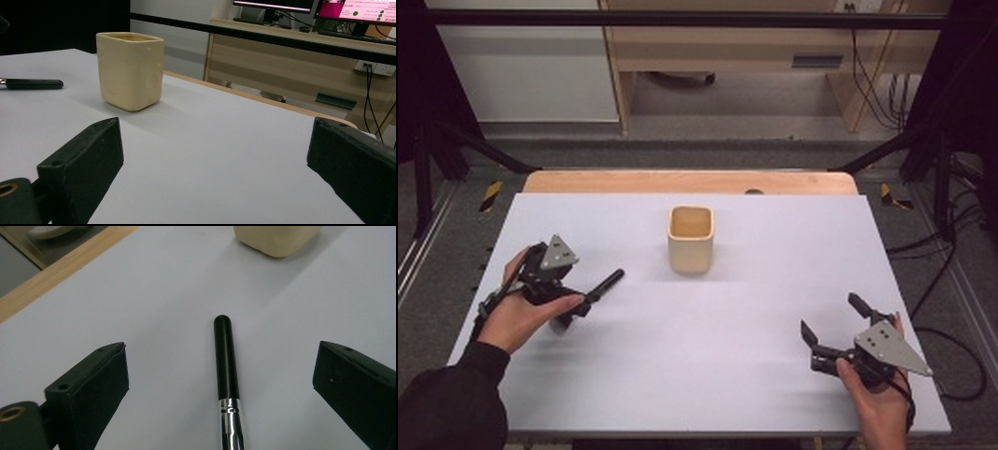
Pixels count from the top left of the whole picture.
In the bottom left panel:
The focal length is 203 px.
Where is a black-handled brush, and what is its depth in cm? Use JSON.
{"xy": [226, 366], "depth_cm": 16.5}
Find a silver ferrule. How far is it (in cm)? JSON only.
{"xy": [231, 410], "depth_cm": 14.8}
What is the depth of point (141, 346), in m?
0.209
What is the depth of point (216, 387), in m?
0.174
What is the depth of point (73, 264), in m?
0.333
